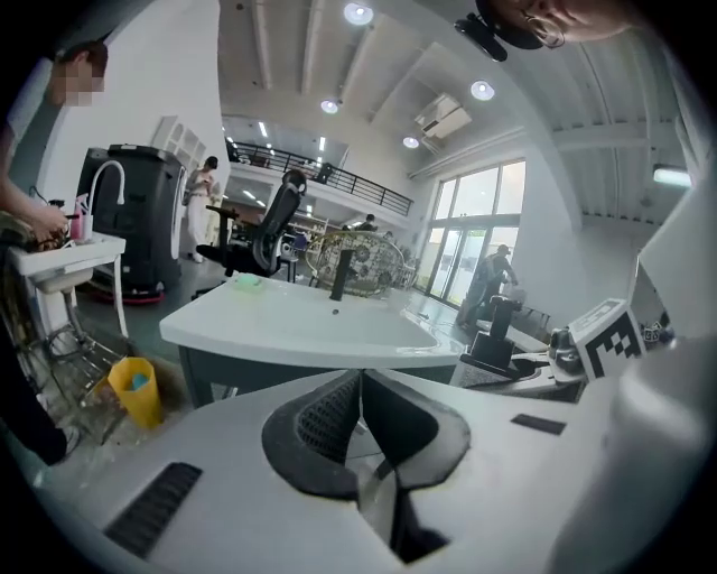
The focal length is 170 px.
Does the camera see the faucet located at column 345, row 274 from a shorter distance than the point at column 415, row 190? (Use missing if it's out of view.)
Yes.

